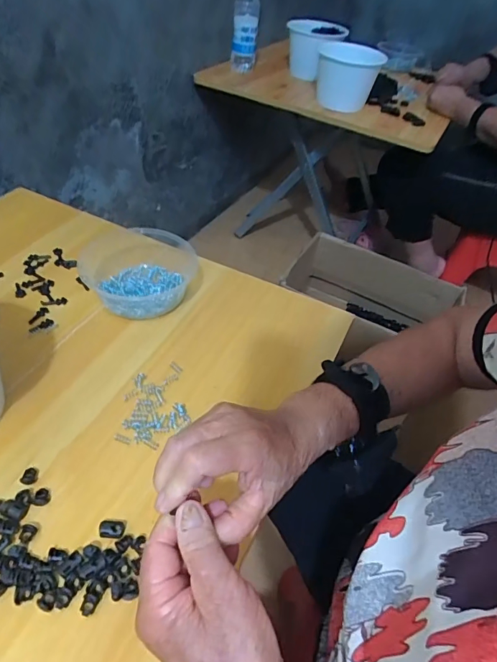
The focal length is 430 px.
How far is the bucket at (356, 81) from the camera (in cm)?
111.4
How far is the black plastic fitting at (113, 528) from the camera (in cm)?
37.1
